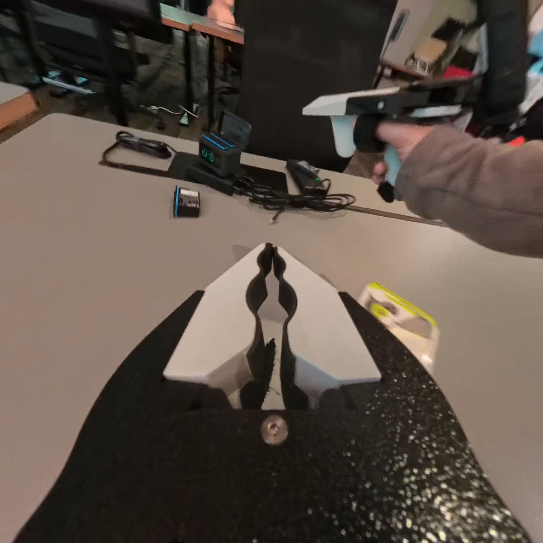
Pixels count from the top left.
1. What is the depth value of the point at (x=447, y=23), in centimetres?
Looks like 284.9 centimetres.
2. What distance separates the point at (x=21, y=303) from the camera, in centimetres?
It's about 24.8 centimetres away.
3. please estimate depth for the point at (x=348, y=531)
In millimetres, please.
37 millimetres.
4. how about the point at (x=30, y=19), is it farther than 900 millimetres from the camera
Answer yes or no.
Yes.
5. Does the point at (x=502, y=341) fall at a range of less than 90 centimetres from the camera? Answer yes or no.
Yes.
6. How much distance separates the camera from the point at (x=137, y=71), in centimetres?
About 153.5 centimetres.
